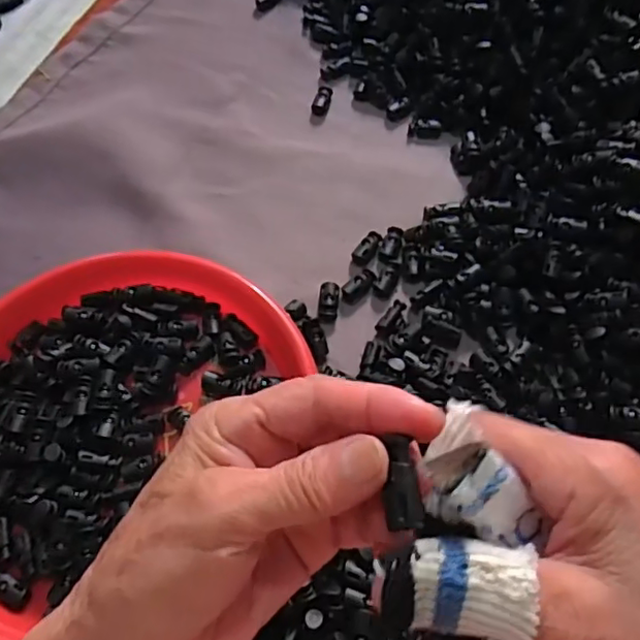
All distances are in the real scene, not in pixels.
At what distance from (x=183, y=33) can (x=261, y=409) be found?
504 mm

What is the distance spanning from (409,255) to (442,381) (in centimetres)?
10.3

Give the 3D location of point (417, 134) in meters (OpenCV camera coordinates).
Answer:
(0.083, -0.158, 0.518)

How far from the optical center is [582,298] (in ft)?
1.326

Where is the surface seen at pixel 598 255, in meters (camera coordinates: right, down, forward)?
(0.190, -0.044, 0.412)

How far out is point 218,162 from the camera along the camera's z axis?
0.502 meters

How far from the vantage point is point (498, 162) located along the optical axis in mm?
468

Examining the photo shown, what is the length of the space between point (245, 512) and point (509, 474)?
0.256ft

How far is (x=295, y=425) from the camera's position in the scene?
197mm

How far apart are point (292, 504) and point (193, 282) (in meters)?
0.285

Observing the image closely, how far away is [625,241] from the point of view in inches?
15.88

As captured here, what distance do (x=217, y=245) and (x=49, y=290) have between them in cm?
12.3

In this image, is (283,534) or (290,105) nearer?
(283,534)

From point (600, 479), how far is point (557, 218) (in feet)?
0.980

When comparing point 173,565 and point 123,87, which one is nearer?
point 173,565

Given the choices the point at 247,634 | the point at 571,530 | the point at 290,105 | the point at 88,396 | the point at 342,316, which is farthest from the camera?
the point at 290,105

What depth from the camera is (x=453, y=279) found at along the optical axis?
1.401 ft

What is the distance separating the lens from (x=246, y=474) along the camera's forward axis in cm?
18.1

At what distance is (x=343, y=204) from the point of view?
0.484 meters

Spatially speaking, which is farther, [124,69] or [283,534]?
[124,69]

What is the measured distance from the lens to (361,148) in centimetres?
51.5

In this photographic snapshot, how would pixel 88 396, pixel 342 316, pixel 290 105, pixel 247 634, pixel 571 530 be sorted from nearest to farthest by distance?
pixel 571 530
pixel 247 634
pixel 88 396
pixel 342 316
pixel 290 105

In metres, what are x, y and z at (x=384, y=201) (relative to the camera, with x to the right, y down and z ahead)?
(0.051, -0.094, 0.482)
